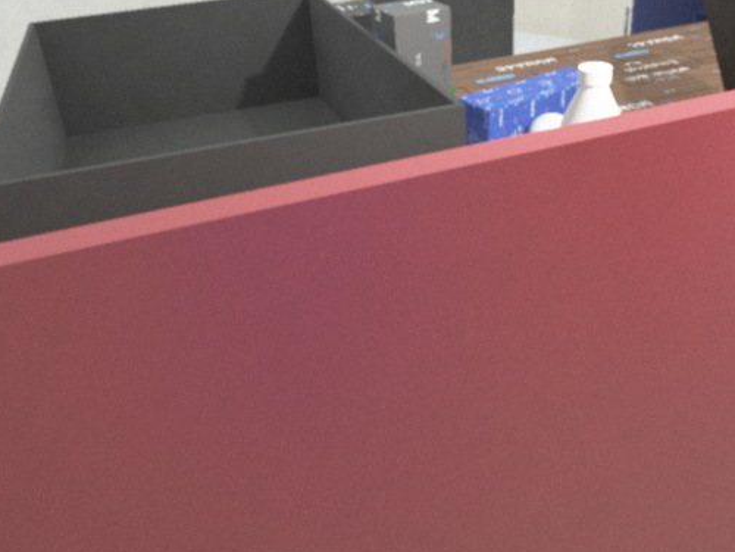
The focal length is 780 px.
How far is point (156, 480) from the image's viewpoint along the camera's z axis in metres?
0.364

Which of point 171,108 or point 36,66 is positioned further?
point 171,108

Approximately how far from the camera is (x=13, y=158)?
756mm

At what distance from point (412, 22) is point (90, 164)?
19.43 inches

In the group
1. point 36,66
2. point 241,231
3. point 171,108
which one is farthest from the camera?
point 171,108

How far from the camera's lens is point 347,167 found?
2.202 feet

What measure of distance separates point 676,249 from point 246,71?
0.917 meters

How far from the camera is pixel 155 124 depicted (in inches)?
47.03

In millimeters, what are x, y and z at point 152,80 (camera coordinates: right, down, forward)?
(-319, -290, 1168)

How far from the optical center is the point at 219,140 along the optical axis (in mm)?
1115

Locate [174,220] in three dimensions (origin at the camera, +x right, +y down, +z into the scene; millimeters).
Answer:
(-77, -22, 315)

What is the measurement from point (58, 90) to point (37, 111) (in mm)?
200

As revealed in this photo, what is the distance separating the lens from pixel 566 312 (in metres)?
0.402

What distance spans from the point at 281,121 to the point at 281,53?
4.66 inches

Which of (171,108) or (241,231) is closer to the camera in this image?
(241,231)

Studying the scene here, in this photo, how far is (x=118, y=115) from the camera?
3.870 feet

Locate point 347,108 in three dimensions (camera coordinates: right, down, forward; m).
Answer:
(-0.027, -0.232, 1.082)

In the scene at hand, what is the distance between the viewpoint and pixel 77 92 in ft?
3.764

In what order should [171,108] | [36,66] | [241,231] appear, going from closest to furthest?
[241,231] → [36,66] → [171,108]

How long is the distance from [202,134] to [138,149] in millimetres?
91

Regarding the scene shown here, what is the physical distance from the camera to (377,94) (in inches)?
36.22

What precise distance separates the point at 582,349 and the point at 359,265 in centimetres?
14.7
